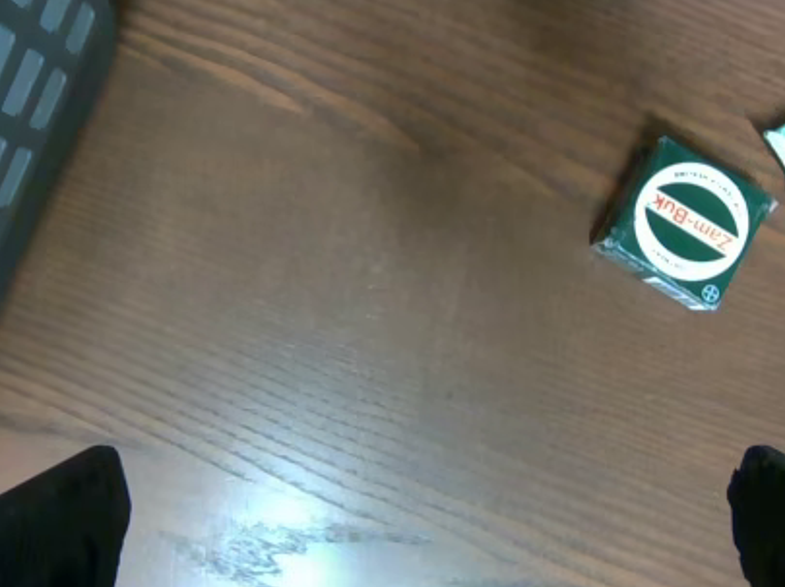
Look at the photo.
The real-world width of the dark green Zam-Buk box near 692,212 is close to 6 cm.
